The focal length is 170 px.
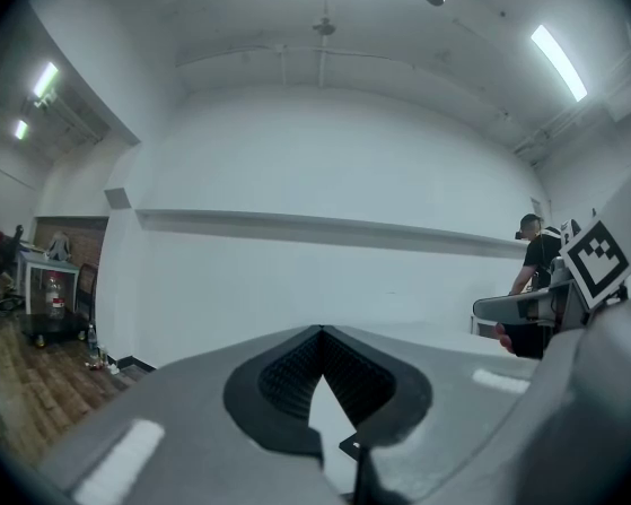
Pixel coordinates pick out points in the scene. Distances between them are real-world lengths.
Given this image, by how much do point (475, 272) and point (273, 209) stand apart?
1777 millimetres

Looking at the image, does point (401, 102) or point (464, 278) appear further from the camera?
point (401, 102)

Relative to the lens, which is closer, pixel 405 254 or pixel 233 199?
pixel 233 199

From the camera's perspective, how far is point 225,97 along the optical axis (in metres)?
1.209

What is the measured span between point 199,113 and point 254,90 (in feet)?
1.962

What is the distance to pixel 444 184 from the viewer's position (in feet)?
3.828

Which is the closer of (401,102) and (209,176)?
(209,176)

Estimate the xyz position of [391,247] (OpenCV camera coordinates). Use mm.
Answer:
(553, -28, 1181)

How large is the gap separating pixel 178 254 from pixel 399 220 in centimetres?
164.6

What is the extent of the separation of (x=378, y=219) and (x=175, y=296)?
158.2 cm

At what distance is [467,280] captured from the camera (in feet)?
3.858

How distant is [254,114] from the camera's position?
1.180 m

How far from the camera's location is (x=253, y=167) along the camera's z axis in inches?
43.50

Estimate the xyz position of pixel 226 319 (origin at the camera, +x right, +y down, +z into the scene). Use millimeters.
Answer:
(-610, 464, 1067)

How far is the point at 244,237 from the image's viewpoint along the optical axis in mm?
1147

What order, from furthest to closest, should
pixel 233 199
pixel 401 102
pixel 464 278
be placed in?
1. pixel 401 102
2. pixel 464 278
3. pixel 233 199

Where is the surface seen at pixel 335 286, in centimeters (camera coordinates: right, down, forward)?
(13.5, 22.8, 112.8)

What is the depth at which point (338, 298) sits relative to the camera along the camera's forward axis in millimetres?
1117

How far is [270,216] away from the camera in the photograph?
1.096m

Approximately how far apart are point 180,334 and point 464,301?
228.4cm

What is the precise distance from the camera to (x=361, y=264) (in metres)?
1.155

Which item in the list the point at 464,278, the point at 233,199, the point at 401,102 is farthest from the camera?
the point at 401,102

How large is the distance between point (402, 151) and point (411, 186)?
34.1 centimetres
